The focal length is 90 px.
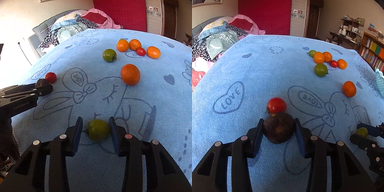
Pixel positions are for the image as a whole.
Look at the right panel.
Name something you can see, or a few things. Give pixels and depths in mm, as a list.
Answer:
- red tomato (276,105): 125 mm
- dark brown fruit (278,130): 97 mm

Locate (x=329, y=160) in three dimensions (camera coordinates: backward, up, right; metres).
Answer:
(-0.101, -0.095, 0.065)

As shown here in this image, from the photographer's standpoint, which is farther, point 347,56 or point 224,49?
point 224,49

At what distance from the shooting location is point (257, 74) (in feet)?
0.64

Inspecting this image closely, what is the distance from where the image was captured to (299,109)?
5.98 inches

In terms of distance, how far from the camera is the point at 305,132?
88 mm

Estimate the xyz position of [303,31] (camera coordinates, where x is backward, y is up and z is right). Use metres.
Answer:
(-2.713, 2.385, 0.649)

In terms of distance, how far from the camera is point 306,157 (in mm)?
65

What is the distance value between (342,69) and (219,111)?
368 mm

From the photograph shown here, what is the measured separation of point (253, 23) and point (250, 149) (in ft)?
7.17

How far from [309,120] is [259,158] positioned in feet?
0.31

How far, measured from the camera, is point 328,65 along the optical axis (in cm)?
27.3

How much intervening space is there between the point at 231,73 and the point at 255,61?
0.250 feet

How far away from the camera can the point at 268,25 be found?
2231mm

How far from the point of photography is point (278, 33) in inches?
96.77

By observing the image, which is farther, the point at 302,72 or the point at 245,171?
the point at 302,72

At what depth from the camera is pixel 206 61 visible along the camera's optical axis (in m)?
0.60

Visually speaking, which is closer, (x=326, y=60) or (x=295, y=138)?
(x=295, y=138)
